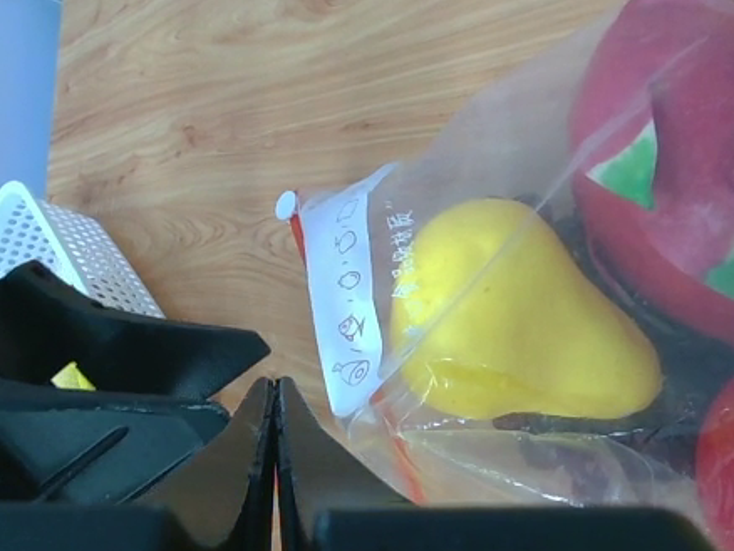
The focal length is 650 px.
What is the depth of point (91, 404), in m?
0.206
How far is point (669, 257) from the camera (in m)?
0.172
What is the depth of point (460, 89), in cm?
34.3
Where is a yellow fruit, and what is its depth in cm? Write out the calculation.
Pixel: (510, 332)
Endpoints: (392, 308), (619, 308)
Apparent size = 619 - 392 = 227 px
True size ≈ 6.5 cm
Distance = focal length * true size / apparent size = 650 * 6.5 / 227 = 18.6 cm
